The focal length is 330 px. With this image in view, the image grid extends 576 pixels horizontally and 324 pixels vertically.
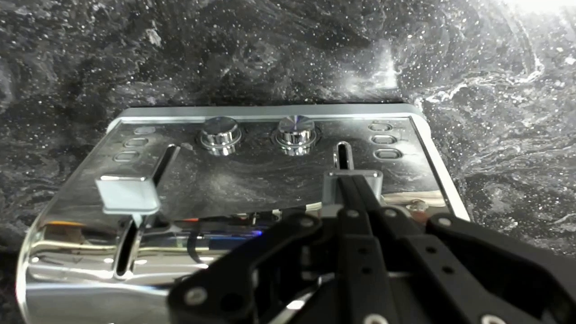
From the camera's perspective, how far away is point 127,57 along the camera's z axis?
0.879 ft

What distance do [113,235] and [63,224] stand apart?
0.106ft

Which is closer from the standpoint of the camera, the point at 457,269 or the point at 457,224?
the point at 457,269

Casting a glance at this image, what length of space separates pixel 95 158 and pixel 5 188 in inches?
8.60

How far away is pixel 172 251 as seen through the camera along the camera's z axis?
183mm

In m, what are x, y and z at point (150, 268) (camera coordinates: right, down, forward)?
(-0.076, 0.057, 0.178)

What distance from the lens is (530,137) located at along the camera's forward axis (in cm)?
30.2

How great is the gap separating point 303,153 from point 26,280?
177mm

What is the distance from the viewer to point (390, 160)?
229 mm

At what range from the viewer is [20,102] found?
29.6 centimetres

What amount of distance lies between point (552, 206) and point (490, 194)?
0.232ft

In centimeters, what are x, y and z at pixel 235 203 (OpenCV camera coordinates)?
(-3.4, 2.5, 20.4)

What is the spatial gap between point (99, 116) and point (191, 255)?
0.629 feet

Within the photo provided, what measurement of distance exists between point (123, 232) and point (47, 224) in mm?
47

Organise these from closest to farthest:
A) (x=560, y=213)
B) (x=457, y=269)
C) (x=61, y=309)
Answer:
(x=457, y=269) < (x=61, y=309) < (x=560, y=213)

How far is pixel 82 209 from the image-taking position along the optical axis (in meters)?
0.19

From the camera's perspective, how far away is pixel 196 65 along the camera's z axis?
0.27 m

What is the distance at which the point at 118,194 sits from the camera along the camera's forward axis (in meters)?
0.17

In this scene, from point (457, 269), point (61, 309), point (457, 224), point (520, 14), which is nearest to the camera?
point (457, 269)

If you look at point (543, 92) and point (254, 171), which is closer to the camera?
point (254, 171)

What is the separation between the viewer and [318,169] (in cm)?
22.4

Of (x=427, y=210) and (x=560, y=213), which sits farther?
(x=560, y=213)

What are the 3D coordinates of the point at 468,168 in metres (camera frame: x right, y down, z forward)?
(0.175, 0.005, 0.325)
